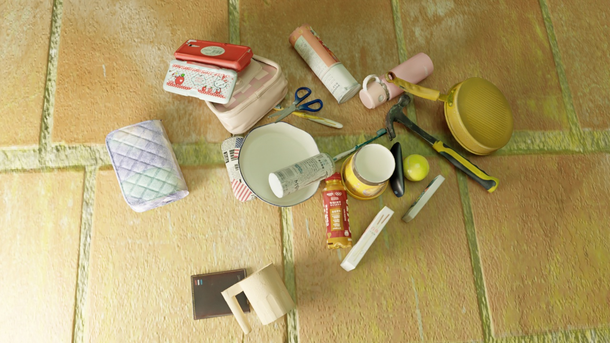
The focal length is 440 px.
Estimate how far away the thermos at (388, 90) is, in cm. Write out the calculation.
Edges: (359, 97), (432, 61)
Real size across the view ≈ 20.6 cm
Size in pixels = √((432 - 359)² + (97 - 61)²) = 81 px
Depth = focal length · real size / size in pixels = 440 · 20.6 / 81 = 111.9 cm
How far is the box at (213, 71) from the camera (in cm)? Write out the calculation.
Edges: (174, 52), (245, 69)
Real size across the view ≈ 17.1 cm
Size in pixels = √((245 - 174)² + (69 - 52)²) = 73 px
Depth = focal length · real size / size in pixels = 440 · 17.1 / 73 = 103.1 cm
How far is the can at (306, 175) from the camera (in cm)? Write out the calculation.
Edges: (270, 187), (334, 160)
Real size across the view ≈ 15.4 cm
Size in pixels = √((334 - 270)² + (187 - 160)²) = 69 px
Depth = focal length · real size / size in pixels = 440 · 15.4 / 69 = 98.2 cm
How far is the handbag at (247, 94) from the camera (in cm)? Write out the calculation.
Edges: (220, 123), (279, 65)
Real size across the view ≈ 20.2 cm
Size in pixels = √((279 - 220)² + (123 - 65)²) = 83 px
Depth = focal length · real size / size in pixels = 440 · 20.2 / 83 = 107.1 cm
